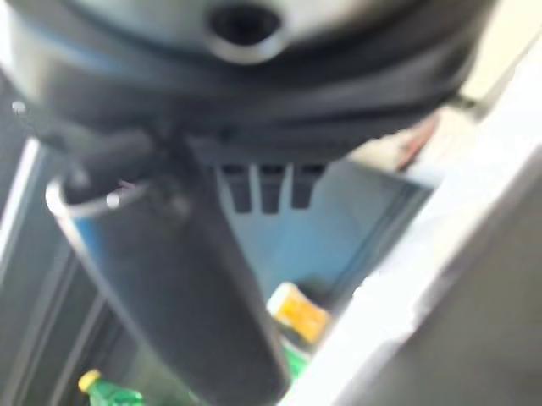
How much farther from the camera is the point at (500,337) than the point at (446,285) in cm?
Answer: 7.0
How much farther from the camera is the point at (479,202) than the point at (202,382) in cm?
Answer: 7.7
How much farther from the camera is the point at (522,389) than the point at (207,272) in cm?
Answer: 7.7
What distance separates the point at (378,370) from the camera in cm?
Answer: 16.2
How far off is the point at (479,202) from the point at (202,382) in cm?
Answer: 17.4
